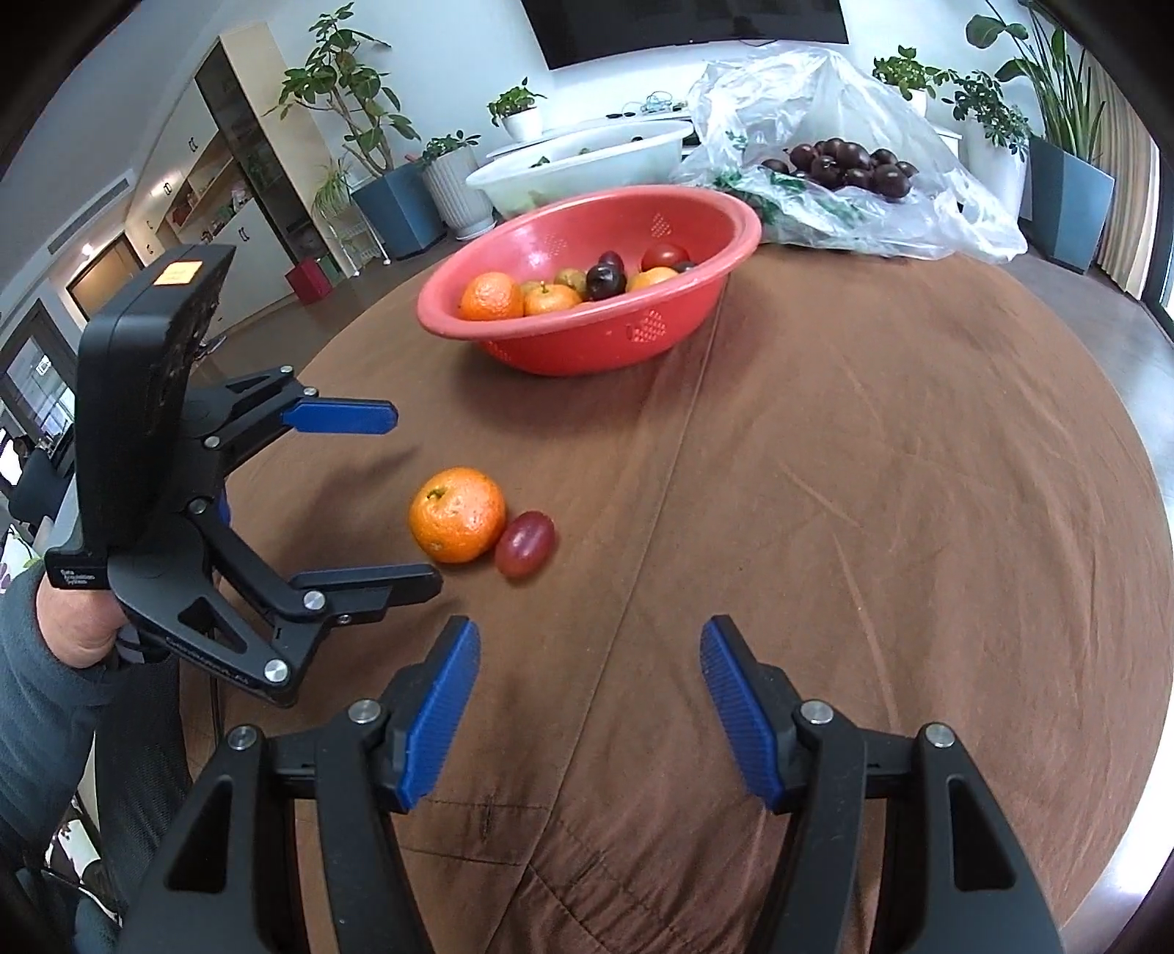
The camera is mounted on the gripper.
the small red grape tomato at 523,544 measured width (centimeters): 2
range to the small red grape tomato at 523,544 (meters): 0.16
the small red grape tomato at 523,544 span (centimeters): 3
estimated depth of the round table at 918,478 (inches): 6
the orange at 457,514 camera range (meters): 0.16
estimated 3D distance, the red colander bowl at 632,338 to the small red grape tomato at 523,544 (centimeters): 10
